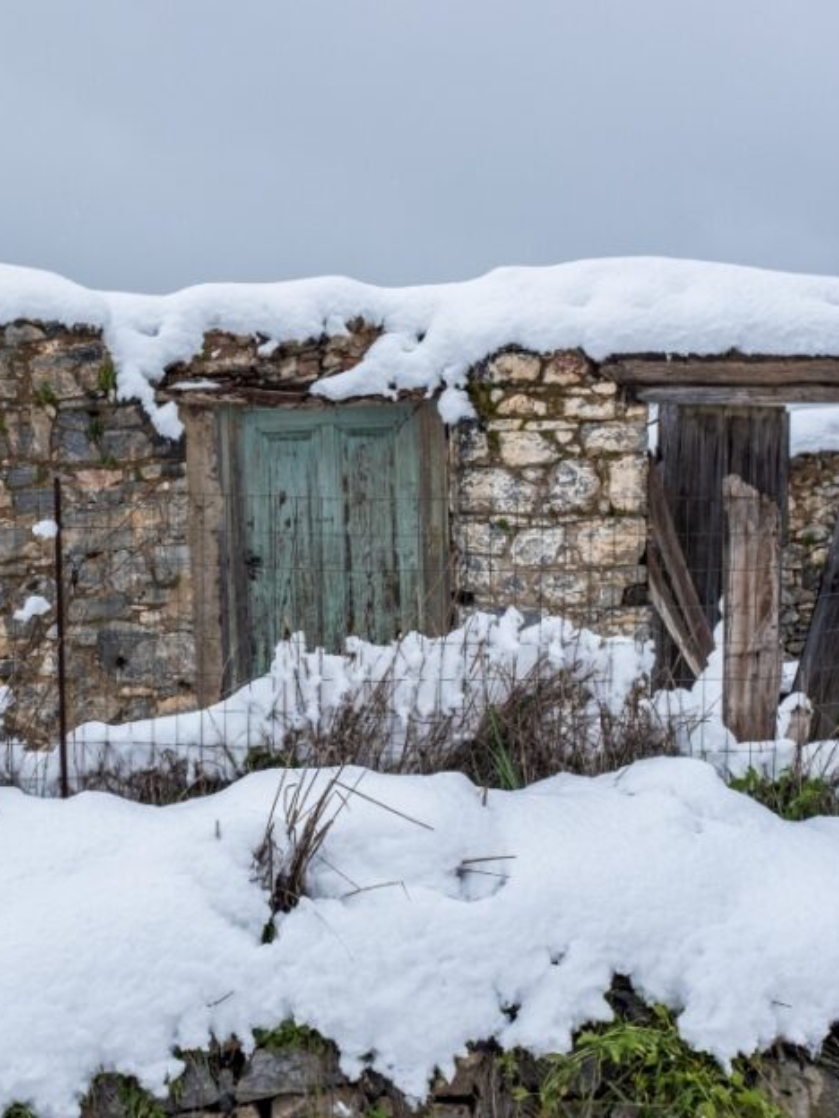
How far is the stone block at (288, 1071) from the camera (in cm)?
277.5
